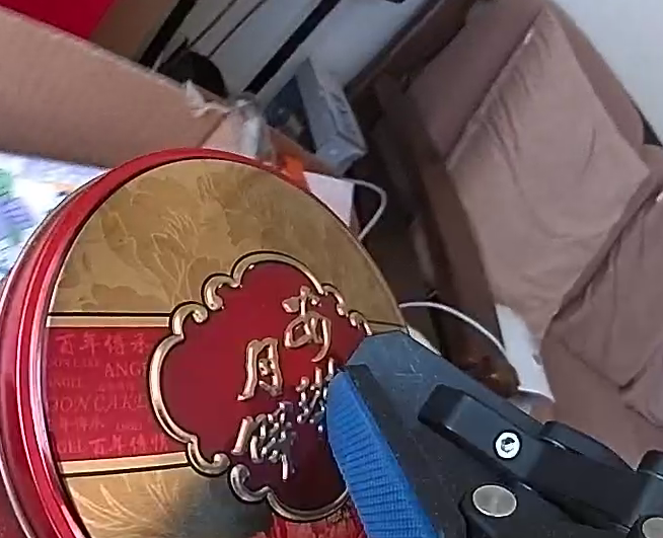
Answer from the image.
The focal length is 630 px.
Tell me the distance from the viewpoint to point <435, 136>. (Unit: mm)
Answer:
about 1126 mm
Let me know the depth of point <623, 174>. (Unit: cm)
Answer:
about 128.4 cm
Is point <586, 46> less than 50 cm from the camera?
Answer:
no
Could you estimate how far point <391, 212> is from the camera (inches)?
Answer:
about 38.1 in
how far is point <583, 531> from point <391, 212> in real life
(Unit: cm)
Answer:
about 89.0 cm
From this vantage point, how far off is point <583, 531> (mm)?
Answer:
about 88 mm
